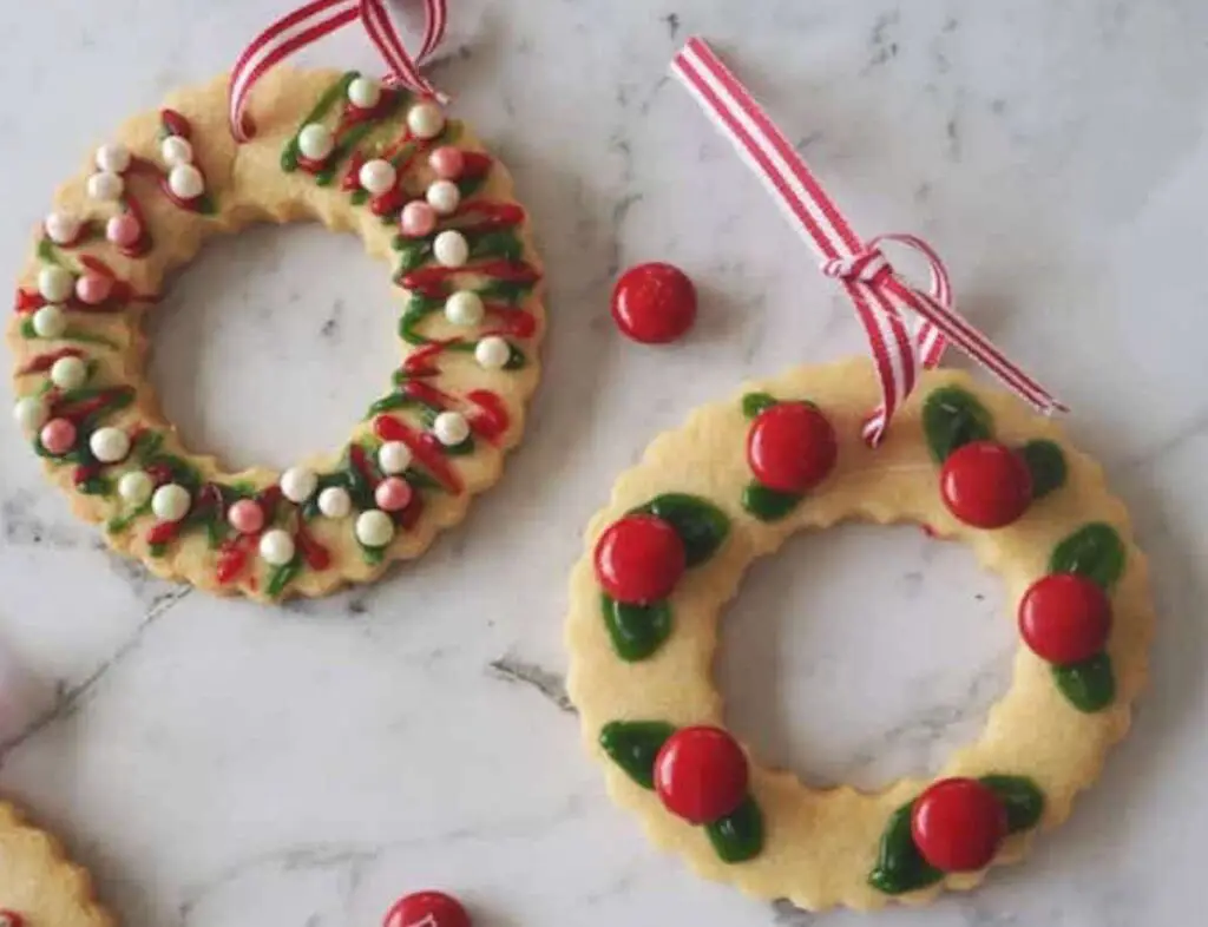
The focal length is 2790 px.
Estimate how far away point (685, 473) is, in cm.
41.7
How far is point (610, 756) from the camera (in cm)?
41.3
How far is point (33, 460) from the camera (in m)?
0.441
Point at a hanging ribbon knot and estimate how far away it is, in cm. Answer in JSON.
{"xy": [849, 252], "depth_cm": 41.5}
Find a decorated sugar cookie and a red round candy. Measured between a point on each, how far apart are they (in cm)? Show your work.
Decorated sugar cookie: at (820, 486), depth ≈ 41.5 cm
Red round candy: at (701, 774), depth ≈ 40.2 cm
Gap in the image plane ≈ 4.5 cm
Depth gap = 41.5 - 40.2 = 1.3 cm
Total distance = √(gap in the image plane² + depth gap²) = √(4.5² + 1.3²) = 4.7 cm
